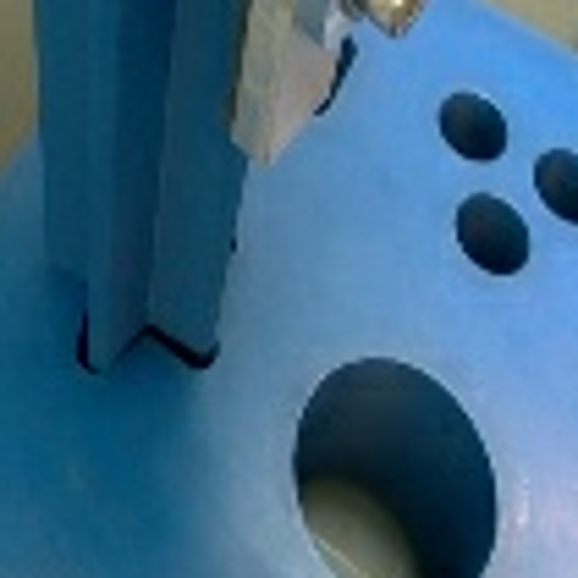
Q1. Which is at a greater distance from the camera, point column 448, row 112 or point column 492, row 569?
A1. point column 448, row 112

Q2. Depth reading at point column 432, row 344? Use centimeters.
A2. 21.2cm

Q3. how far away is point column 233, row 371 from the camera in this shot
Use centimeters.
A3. 19.9cm

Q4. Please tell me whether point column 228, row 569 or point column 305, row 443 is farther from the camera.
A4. point column 305, row 443

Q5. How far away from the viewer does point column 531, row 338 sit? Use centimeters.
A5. 21.8cm

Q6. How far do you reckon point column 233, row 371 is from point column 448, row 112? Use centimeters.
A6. 9.1cm

